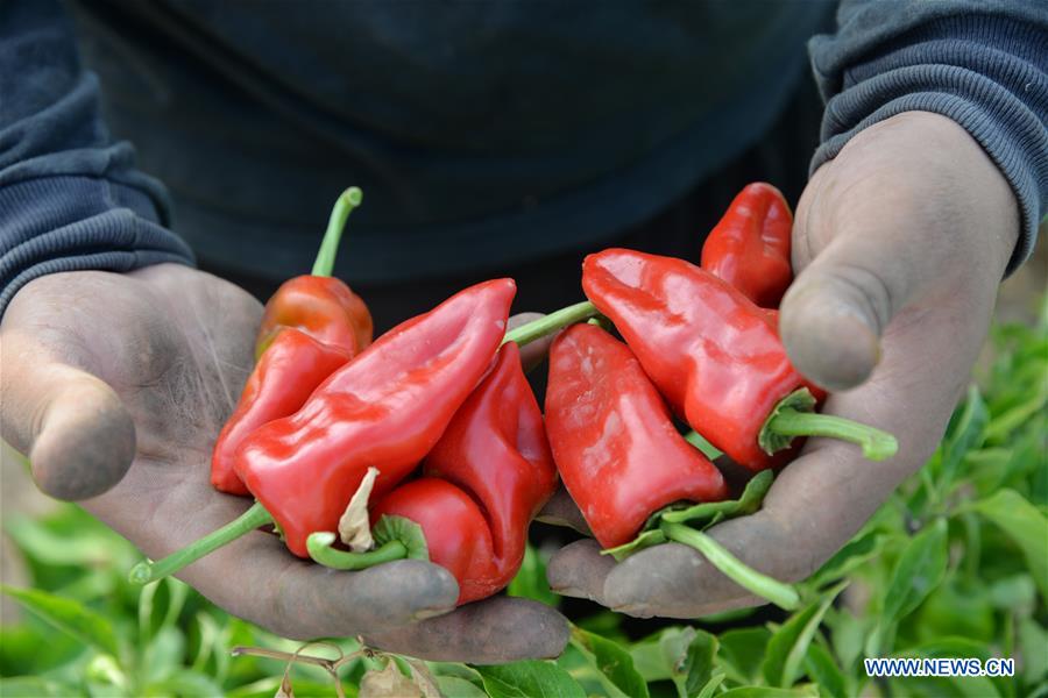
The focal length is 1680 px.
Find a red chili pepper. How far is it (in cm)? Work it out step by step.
Pixel: (715, 356)
Edges: (589, 256), (880, 458)
Size in the image = √((880 - 589)² + (458 - 256)²) = 354 px
Physical size ≈ 10.4 cm
Distance = focal length · physical size / size in the image = 1680 · 10.4 / 354 = 49.4 cm
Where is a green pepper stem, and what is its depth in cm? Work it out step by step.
Pixel: (200, 546)
Edges: (131, 582), (268, 512)
Size in the image = √((268 - 131)² + (582 - 512)²) = 154 px
Physical size ≈ 4.2 cm
Distance = focal length · physical size / size in the image = 1680 · 4.2 / 154 = 45.8 cm
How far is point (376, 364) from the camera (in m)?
0.512
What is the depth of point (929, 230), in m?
0.447
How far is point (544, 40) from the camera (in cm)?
62.1
